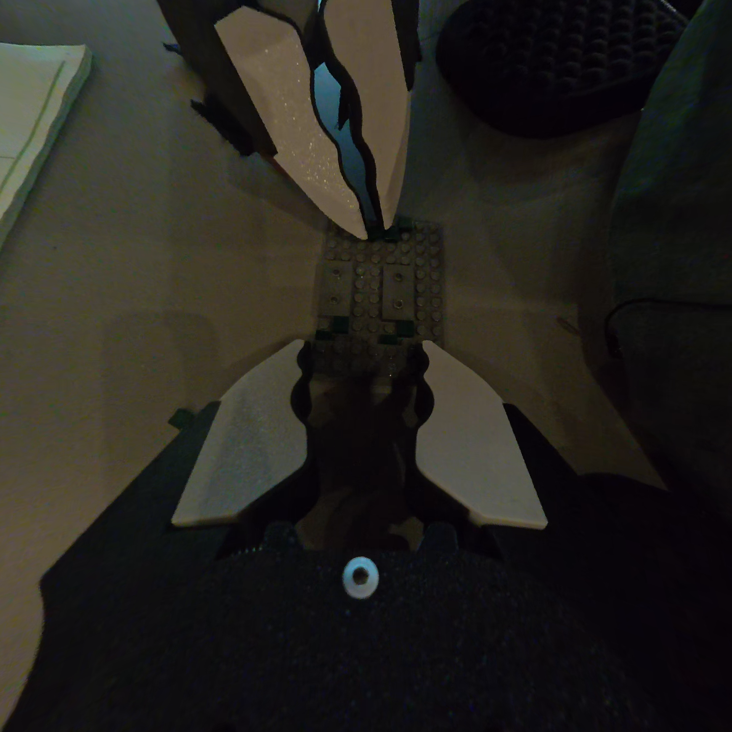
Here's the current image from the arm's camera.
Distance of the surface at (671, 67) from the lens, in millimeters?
163 mm

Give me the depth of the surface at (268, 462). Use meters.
0.073 m

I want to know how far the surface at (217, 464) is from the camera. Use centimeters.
7.2 cm

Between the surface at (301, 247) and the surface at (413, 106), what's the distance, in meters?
0.136 m

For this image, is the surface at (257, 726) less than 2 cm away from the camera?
No

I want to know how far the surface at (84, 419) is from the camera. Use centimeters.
14.0 cm

